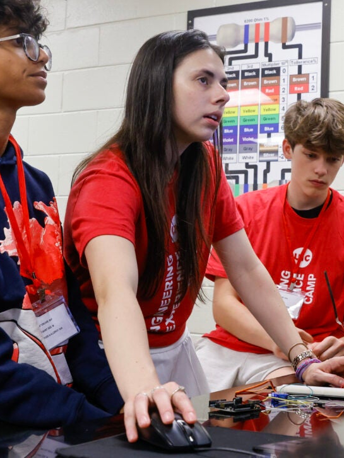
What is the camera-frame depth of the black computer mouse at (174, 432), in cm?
72.5
